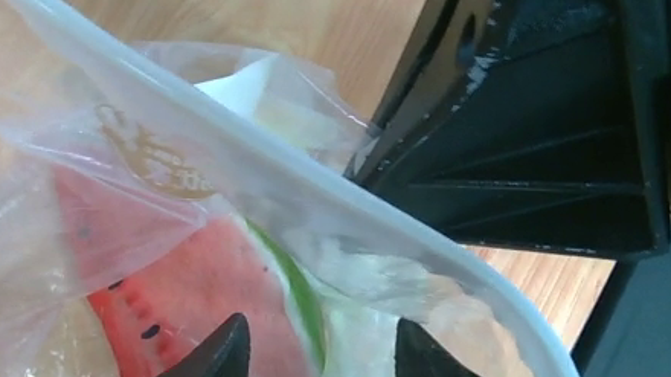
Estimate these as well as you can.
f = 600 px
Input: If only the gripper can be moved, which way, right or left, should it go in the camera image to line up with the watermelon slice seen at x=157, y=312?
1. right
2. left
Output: 2.
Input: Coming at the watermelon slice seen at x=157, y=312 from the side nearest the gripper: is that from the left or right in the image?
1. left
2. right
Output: 2.
